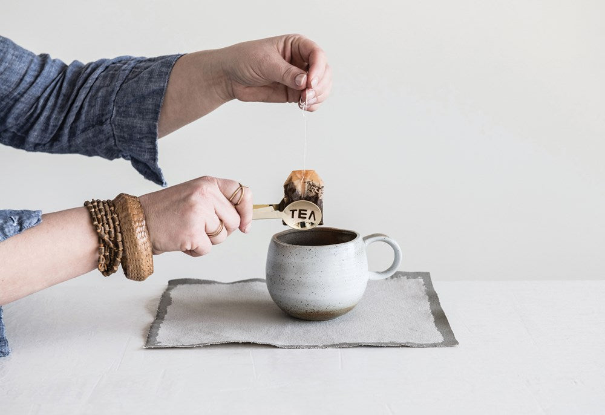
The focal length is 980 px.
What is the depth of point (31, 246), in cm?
86.6
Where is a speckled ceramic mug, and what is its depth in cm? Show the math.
Pixel: (321, 270)
Edges: (267, 281), (400, 254)
Span in pixels = √((400 − 267)² + (281 − 254)²) = 136 px
True span ≈ 13.2 cm
Distance from the camera = focal length × true span / span in pixels = 980 × 13.2 / 136 = 95.1 cm
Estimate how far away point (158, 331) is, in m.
0.953
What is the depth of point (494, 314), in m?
0.993
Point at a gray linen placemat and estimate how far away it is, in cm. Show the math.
Pixel: (271, 325)
Edges: (157, 316), (445, 318)
Span in pixels = √((445 − 157)² + (318 − 316)²) = 288 px
True span ≈ 28.7 cm
Distance from the camera = focal length × true span / span in pixels = 980 × 28.7 / 288 = 97.7 cm
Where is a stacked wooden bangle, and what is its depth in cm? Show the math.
Pixel: (122, 236)
Edges: (109, 200), (137, 280)
Span in pixels = √((137 − 109)² + (280 − 200)²) = 85 px
True span ≈ 7.7 cm
Distance from the camera = focal length × true span / span in pixels = 980 × 7.7 / 85 = 88.8 cm
